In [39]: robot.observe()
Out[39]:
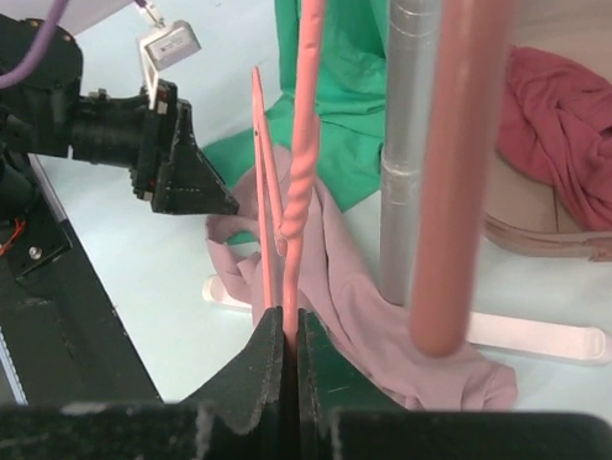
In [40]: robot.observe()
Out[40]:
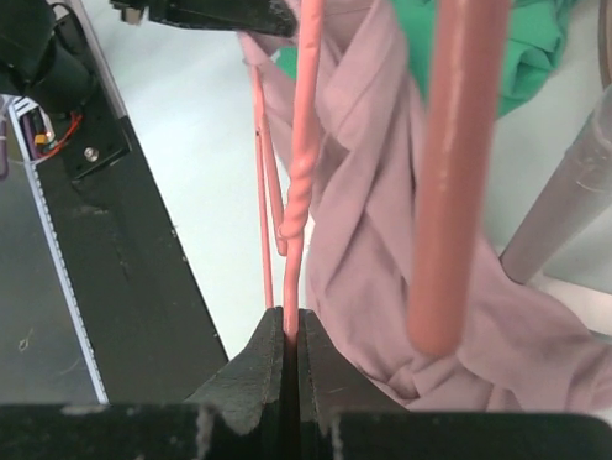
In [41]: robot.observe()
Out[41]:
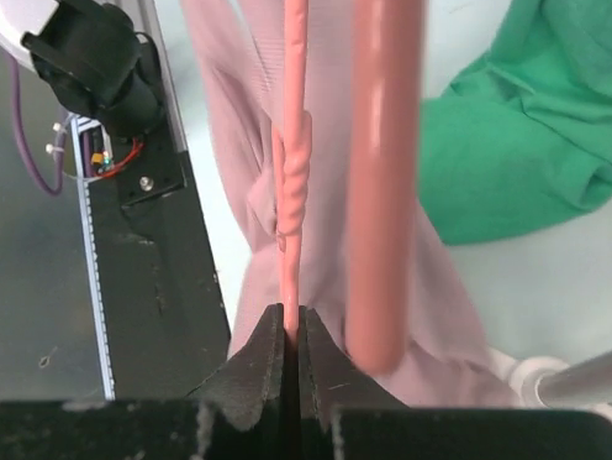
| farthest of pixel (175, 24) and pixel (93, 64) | Pixel (175, 24) |
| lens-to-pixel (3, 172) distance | 0.556 m |
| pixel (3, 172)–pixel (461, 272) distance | 0.518 m |
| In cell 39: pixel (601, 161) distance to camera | 0.454 m |
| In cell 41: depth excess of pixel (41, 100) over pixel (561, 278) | 0.192 m |
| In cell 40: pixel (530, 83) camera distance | 0.401 m |
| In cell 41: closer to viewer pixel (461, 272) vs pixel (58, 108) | Pixel (461, 272) |
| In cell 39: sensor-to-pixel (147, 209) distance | 0.566 m |
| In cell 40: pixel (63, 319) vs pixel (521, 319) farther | Pixel (63, 319) |
